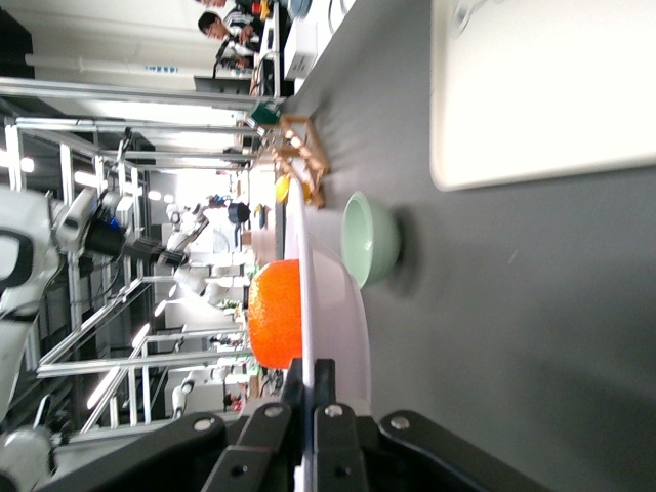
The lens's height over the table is 9 in.
